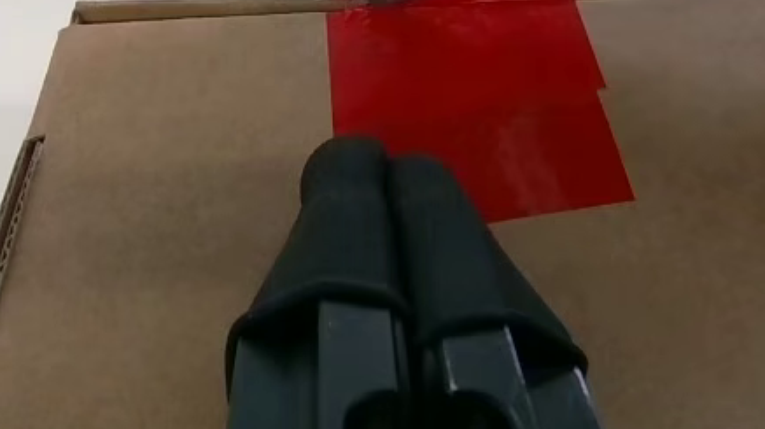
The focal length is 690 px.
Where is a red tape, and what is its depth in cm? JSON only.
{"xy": [480, 79], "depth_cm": 13.0}
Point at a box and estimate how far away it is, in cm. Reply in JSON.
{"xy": [725, 296], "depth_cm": 10.0}
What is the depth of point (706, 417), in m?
0.088
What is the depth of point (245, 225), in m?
0.111
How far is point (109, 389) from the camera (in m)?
0.094
